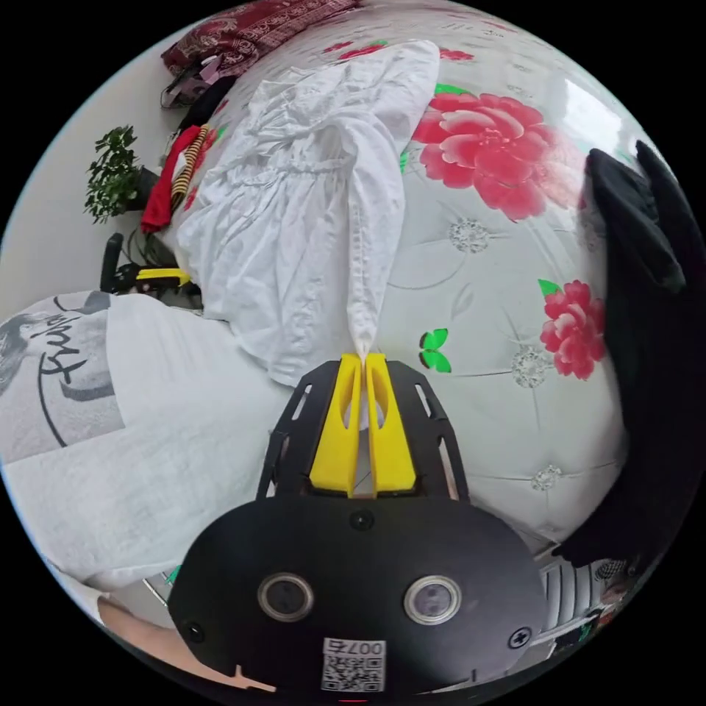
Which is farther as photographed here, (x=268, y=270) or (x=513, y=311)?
(x=268, y=270)

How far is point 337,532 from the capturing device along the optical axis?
0.041 m

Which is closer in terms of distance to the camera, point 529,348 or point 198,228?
point 529,348

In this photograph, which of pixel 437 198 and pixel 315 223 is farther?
pixel 315 223

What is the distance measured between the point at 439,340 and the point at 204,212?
0.471 m

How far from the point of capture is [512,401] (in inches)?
6.28

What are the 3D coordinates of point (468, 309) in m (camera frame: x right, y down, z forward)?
(0.105, -0.046, 0.170)

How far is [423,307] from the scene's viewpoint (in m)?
0.188

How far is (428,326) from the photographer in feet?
0.618

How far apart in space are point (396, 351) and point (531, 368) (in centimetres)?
13.4

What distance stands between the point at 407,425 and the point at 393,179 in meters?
0.232

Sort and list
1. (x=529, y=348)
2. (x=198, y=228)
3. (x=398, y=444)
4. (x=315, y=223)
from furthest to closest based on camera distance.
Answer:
(x=198, y=228), (x=315, y=223), (x=529, y=348), (x=398, y=444)

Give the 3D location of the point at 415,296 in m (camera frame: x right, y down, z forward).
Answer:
(0.060, -0.061, 0.190)

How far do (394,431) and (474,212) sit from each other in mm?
211

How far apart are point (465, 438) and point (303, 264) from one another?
266 millimetres

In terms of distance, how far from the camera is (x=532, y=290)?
0.139m

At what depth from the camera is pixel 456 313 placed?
175 mm

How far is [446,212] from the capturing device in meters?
0.161

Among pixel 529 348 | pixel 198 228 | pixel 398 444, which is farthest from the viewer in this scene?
pixel 198 228

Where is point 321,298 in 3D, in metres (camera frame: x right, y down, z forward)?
(-0.038, -0.070, 0.226)

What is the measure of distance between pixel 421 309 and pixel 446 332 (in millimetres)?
32

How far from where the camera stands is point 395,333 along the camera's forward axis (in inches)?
8.04

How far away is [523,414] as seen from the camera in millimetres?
155
